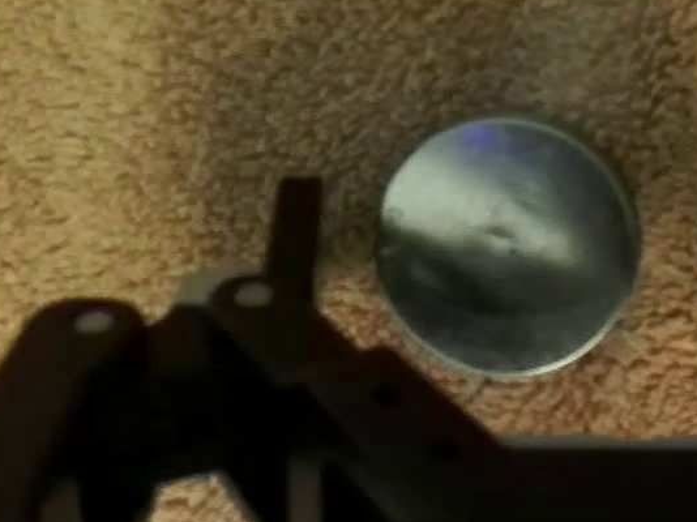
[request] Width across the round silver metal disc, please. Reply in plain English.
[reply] To grasp the round silver metal disc, the gripper must open about 4.3 cm.
